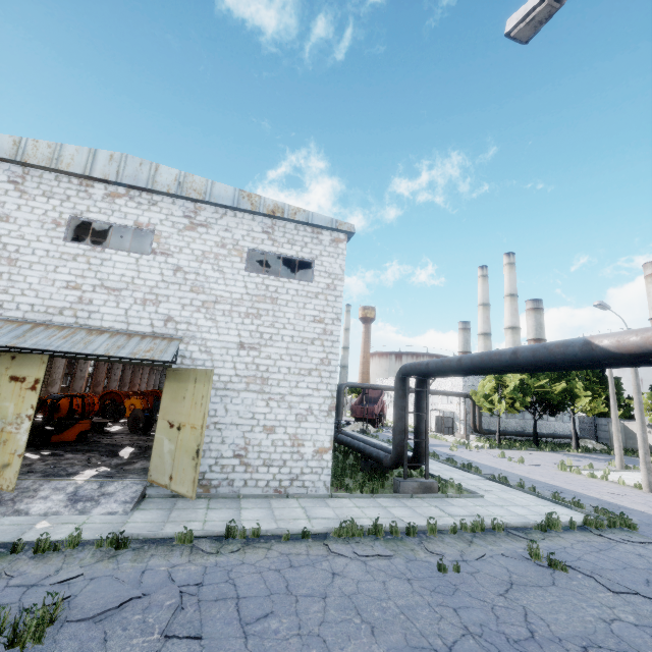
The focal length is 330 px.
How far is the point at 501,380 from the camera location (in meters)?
34.5

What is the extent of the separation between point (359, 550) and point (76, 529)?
21.4 ft

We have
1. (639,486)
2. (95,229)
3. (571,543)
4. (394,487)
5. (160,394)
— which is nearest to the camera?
(571,543)

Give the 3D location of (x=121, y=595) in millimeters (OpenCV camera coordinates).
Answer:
(-3534, 4662, 5641)

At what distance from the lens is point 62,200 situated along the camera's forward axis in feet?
39.4

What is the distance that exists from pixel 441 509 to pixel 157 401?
24.3m

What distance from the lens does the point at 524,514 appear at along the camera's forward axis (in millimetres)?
11977

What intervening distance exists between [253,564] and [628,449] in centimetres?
4662

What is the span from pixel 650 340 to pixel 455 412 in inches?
1528

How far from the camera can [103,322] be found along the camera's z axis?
38.2 ft

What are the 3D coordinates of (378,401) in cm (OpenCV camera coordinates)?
(691, 999, 4291)

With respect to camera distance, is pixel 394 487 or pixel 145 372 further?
pixel 145 372

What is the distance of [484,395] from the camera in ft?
111

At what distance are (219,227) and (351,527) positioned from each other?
11.7m

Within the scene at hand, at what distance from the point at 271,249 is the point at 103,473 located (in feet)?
34.5

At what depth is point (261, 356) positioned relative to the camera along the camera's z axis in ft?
42.4

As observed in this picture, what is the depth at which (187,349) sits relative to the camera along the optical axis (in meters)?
12.2

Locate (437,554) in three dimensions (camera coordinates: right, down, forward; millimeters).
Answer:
(2818, 5777, 8234)

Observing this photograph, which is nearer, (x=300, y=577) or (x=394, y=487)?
(x=300, y=577)

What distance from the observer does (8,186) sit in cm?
1162

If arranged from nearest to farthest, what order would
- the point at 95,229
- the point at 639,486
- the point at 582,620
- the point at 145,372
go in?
the point at 582,620 → the point at 95,229 → the point at 639,486 → the point at 145,372

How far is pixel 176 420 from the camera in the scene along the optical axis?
35.7 feet
